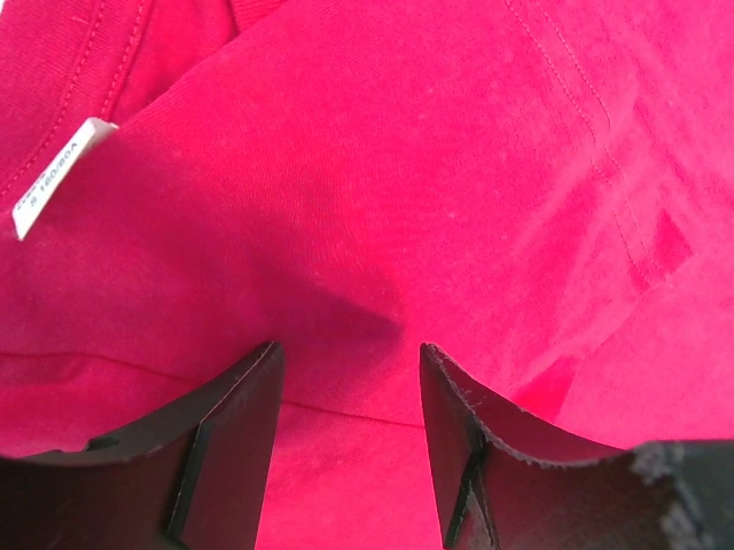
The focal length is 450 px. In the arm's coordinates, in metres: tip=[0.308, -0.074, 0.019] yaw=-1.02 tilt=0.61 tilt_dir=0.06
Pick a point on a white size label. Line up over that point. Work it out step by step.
White size label: at (26, 211)
Where the gripper would land: (346, 347)
Error right in the picture ≈ -0.082 m
Error up in the picture ≈ 0.049 m
Picture right, in the arm's axes = (cos(yaw), sin(yaw)) = (cos(-1.02), sin(-1.02)) = (0.523, -0.852)
Picture up, in the arm's axes = (-sin(yaw), cos(yaw)) = (0.852, 0.523)
Move = error right × picture right + error up × picture up = -0.082 × (0.523, -0.852) + 0.049 × (0.852, 0.523) = (-0.001, 0.095) m
Goal = tip + move = (0.308, -0.074) + (-0.001, 0.095) = (0.307, 0.021) m
Length of the move = √((-0.001)² + 0.095²) = 0.095 m
Lined up to begin with (within 0.02 m)? 0.095 ≥ 0.02, so no
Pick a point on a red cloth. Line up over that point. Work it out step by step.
Red cloth: at (358, 182)
Where the gripper would land: (346, 347)
Error right in the picture ≈ 0.003 m
Error up in the picture ≈ 0.055 m
Picture right, in the arm's axes = (cos(yaw), sin(yaw)) = (cos(-1.02), sin(-1.02)) = (0.523, -0.852)
Picture up, in the arm's axes = (-sin(yaw), cos(yaw)) = (0.852, 0.523)
Move = error right × picture right + error up × picture up = 0.003 × (0.523, -0.852) + 0.055 × (0.852, 0.523) = (0.048, 0.026) m
Goal = tip + move = (0.308, -0.074) + (0.048, 0.026) = (0.356, -0.048) m
Length of the move = √(0.048² + 0.026²) = 0.055 m
Lined up to begin with (within 0.02 m)? 0.055 ≥ 0.02, so no
